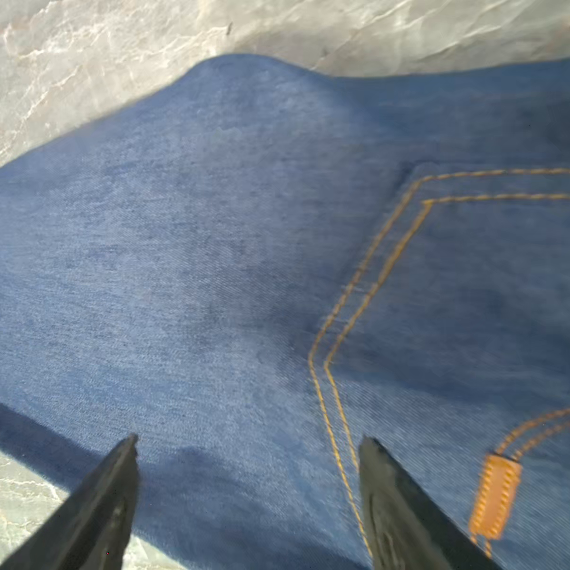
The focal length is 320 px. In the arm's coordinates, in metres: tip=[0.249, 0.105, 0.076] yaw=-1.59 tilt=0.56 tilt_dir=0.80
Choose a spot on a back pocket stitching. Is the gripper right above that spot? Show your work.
Back pocket stitching: at (354, 305)
Going straight down, the gripper lands at: (285, 392)
Offset right in the image ≈ 0.026 m
Offset up in the image ≈ 0.038 m
Image right, in the arm's axes = (cos(yaw), sin(yaw)) = (cos(-1.59), sin(-1.59)) = (-0.019, -1.000)
Image up, in the arm's axes = (-sin(yaw), cos(yaw)) = (1.000, -0.019)
Move = offset right · image right + offset up · image up = 0.026 · (-0.019, -1.000) + 0.038 · (1.000, -0.019) = (0.038, -0.027) m
New position = tip + move = (0.249, 0.105) + (0.038, -0.027) = (0.287, 0.078) m
Length of the move = √(0.038² + (-0.027)²) = 0.047 m
Lined up (within 0.02 m)? 0.047 ≥ 0.02, so no
